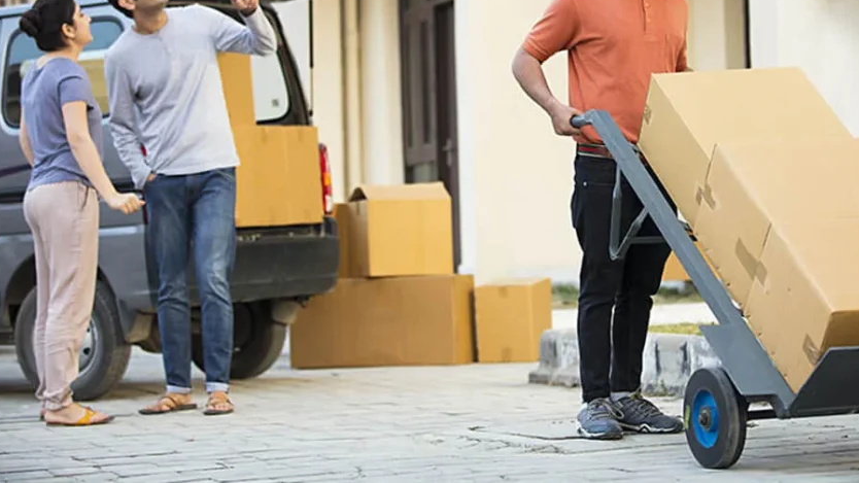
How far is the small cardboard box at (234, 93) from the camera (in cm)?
1225.7
